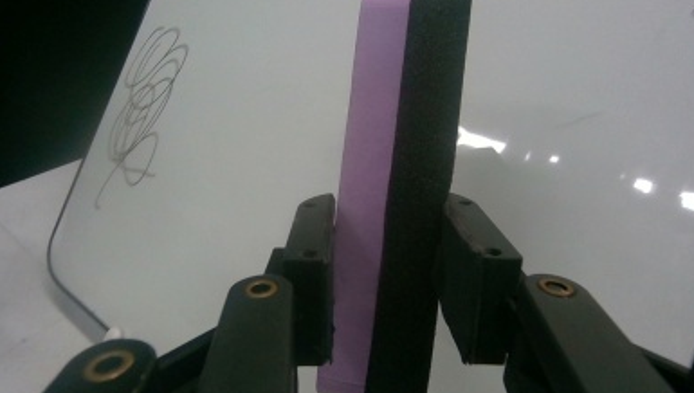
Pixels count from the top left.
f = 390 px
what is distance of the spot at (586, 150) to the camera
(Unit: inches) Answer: 6.5 in
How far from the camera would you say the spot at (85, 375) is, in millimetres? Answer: 52 mm
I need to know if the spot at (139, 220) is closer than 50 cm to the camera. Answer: yes
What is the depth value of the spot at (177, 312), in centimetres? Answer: 24.7 cm
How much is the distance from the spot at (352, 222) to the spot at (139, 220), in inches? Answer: 9.3 in
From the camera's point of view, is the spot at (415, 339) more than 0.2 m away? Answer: no
